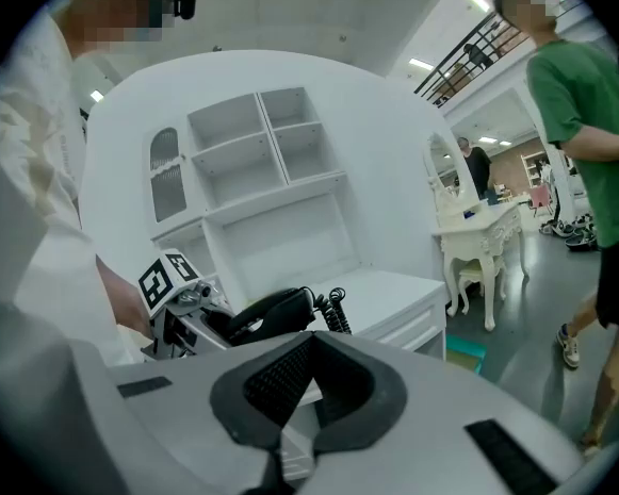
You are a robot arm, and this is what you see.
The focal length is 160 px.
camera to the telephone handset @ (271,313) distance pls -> 0.185 m.
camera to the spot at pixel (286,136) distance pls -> 0.739 m.
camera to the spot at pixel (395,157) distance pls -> 1.021 m.
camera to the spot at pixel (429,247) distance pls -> 1.053 m.
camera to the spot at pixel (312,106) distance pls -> 0.726 m.
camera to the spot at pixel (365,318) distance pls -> 0.382 m.
